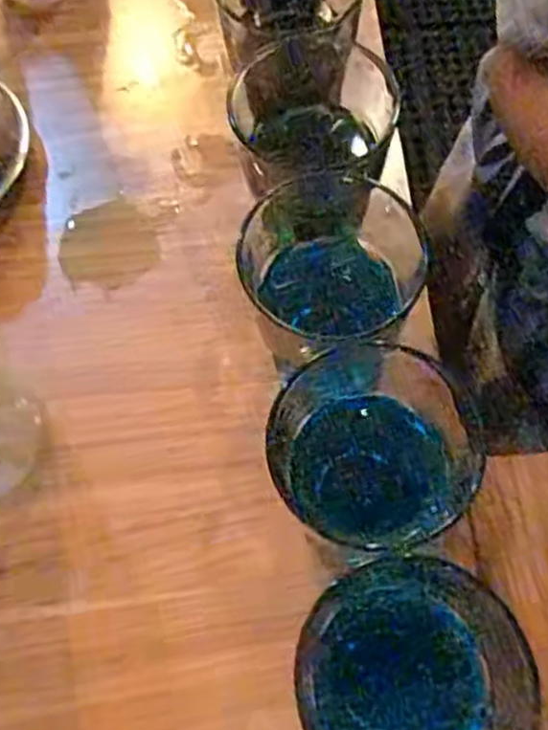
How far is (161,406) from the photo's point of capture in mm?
462

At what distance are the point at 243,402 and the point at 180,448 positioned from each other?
4.5 cm

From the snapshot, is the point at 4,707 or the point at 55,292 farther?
the point at 55,292

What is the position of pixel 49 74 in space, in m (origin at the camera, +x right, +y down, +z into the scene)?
(-0.168, -0.217, 0.561)

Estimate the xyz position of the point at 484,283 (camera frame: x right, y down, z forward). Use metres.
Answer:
(0.149, -0.058, 0.536)

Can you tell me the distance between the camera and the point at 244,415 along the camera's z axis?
0.457m

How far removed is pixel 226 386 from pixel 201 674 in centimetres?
15.6

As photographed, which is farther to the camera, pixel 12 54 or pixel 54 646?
pixel 12 54

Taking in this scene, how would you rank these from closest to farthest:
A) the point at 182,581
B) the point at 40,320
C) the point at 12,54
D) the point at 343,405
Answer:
the point at 343,405 < the point at 182,581 < the point at 40,320 < the point at 12,54

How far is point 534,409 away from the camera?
0.521m

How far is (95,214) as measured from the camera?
20.18 inches

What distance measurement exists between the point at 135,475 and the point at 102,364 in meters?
0.074

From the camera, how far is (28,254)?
1.638 ft

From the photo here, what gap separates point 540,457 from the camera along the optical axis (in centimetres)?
47.0

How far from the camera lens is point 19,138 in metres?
0.513

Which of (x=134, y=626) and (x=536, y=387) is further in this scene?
(x=536, y=387)

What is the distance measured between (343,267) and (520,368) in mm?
181

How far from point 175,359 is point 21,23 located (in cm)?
31.4

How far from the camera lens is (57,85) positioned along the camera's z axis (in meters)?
0.556

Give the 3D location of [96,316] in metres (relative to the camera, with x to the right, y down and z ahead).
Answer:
(-0.112, -0.031, 0.488)

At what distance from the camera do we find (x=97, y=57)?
56.6 centimetres

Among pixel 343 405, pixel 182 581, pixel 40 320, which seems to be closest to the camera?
pixel 343 405

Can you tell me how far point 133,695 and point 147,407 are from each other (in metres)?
0.152
